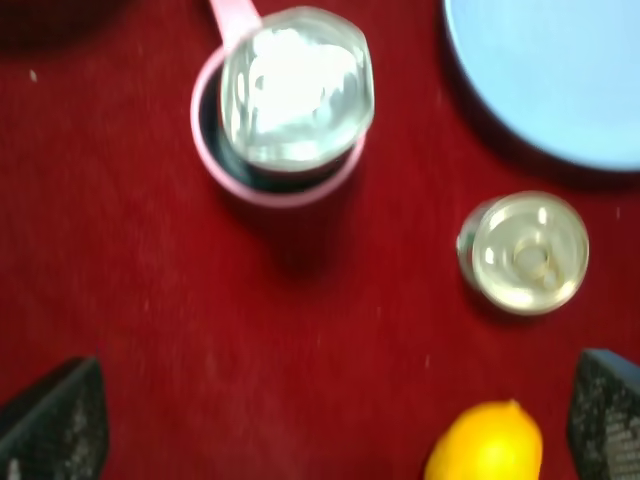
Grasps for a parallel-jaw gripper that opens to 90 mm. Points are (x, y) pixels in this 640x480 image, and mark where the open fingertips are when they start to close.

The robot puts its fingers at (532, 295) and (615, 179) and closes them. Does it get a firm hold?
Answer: No

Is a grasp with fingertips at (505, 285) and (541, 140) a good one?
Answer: No

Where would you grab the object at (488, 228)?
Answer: [[493, 322], [527, 178]]

